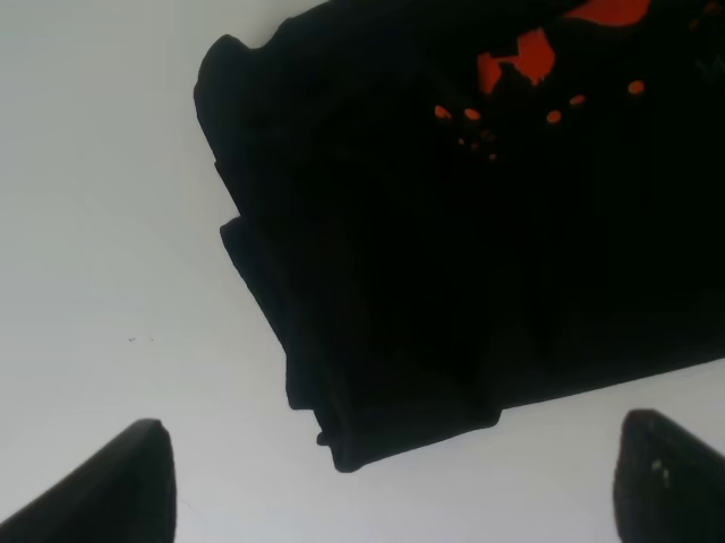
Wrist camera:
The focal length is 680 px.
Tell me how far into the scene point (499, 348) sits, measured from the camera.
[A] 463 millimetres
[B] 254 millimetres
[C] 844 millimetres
[B] 254 millimetres
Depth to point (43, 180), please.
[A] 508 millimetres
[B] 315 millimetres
[B] 315 millimetres
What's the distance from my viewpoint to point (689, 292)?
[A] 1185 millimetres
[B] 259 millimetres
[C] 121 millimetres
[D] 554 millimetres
[B] 259 millimetres
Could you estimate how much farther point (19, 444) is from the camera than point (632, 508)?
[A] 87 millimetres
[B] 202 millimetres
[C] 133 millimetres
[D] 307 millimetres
[B] 202 millimetres
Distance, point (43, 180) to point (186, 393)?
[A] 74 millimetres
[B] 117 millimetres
[B] 117 millimetres
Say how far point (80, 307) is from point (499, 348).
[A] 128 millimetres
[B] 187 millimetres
[B] 187 millimetres
